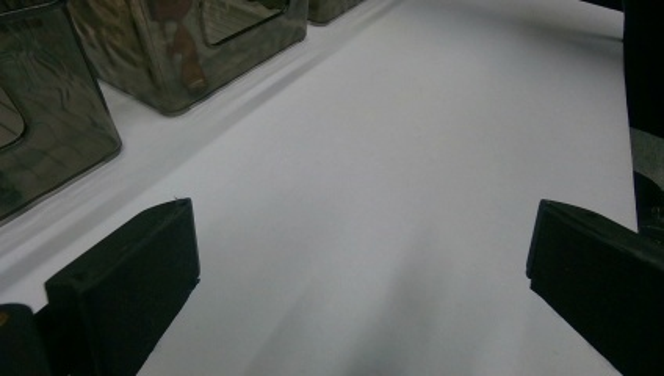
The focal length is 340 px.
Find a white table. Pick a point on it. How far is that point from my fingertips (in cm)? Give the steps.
Where the fingertips would meet: pixel (361, 210), depth ≈ 11.4 cm
White table: pixel (407, 157), depth ≈ 21.0 cm
Forward = object depth - fingertip depth = 21.0 - 11.4 = 9.6 cm
Right of the fingertips ≈ 3.7 cm
Down from the fingertips ≈ -2.7 cm
Total distance = sqrt(forward^2 + right^2 + down^2) = sqrt(9.6^2 + 3.7^2 + (-2.7)^2) = 10.6 cm
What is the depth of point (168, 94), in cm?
19.8
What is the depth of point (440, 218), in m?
0.182
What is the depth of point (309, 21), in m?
0.316
